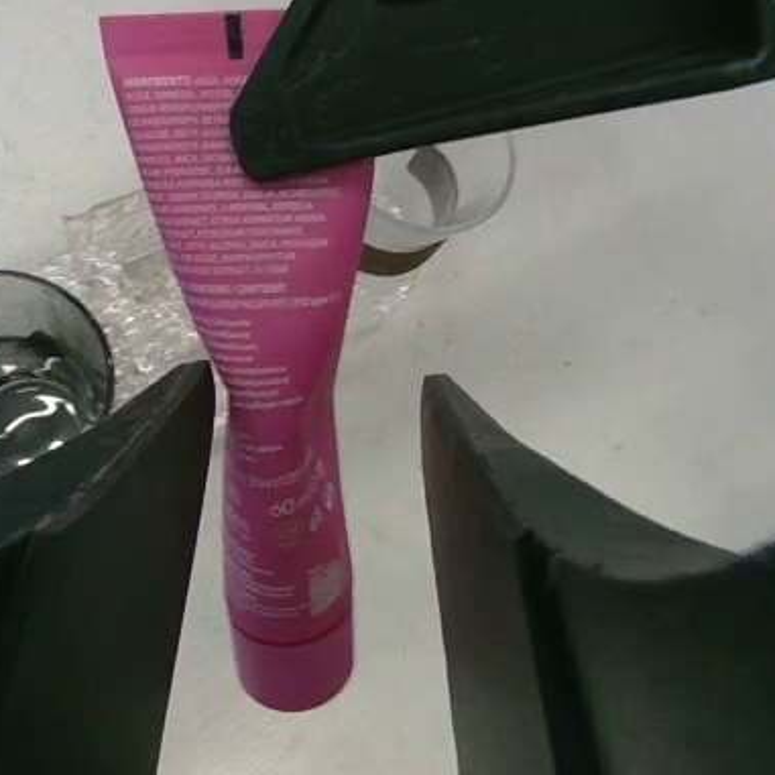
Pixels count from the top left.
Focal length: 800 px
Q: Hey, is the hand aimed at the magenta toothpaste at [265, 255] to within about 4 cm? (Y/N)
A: Y.
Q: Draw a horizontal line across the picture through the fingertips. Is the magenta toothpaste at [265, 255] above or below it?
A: Above.
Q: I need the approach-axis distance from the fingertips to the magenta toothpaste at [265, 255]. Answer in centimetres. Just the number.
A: 1.1
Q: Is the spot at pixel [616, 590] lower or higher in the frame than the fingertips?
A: Lower.
